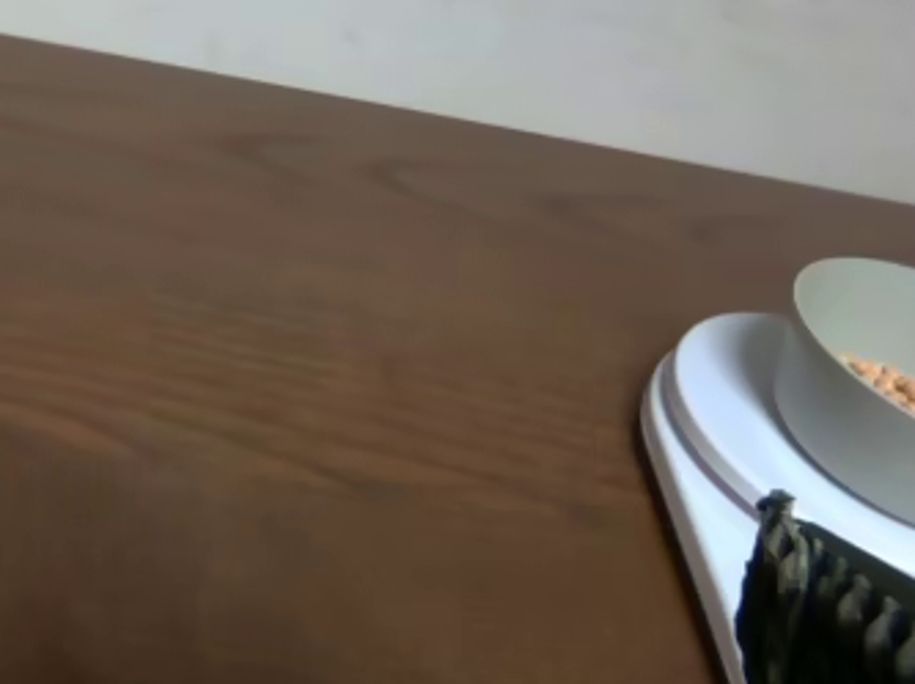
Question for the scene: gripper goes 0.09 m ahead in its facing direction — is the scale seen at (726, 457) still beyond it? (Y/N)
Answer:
Y
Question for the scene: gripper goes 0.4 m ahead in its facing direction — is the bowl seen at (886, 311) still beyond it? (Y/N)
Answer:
N
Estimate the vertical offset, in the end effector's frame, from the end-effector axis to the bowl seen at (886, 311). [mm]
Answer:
109 mm down
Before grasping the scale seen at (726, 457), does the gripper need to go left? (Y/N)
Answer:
N
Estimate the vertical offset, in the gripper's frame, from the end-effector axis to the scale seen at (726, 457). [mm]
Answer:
133 mm down
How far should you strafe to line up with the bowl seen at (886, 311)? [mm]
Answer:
227 mm right
